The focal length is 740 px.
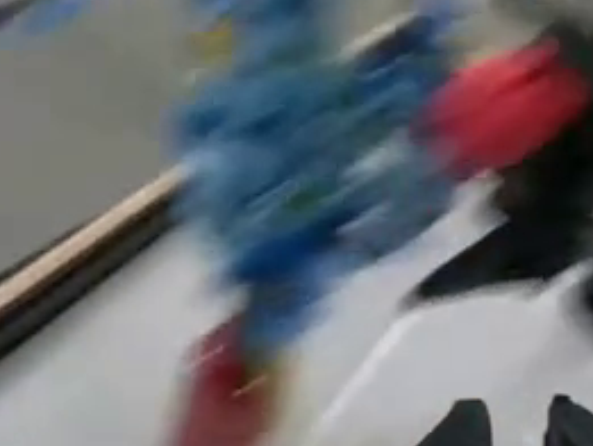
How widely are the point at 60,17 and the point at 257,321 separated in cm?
190.7

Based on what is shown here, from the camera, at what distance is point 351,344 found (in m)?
0.55

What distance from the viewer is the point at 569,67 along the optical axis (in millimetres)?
308

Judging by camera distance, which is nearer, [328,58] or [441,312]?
[328,58]

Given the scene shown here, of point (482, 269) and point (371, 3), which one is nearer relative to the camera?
point (482, 269)

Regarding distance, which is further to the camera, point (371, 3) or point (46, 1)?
point (371, 3)

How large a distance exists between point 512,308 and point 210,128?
40.0 cm

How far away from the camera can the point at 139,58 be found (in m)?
2.06

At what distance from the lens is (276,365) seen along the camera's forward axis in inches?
15.16

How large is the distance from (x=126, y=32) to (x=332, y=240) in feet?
6.28

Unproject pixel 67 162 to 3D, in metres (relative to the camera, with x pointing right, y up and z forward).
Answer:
(-0.482, 0.124, 1.761)

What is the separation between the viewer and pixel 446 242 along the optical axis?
644 mm

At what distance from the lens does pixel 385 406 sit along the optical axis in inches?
20.42

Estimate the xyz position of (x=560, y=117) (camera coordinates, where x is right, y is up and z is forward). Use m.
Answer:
(0.117, 0.048, 0.317)

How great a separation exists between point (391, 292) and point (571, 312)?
170 mm

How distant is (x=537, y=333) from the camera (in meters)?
0.60

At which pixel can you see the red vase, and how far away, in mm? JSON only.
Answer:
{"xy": [216, 410], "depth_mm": 398}

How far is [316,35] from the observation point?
27.2 centimetres
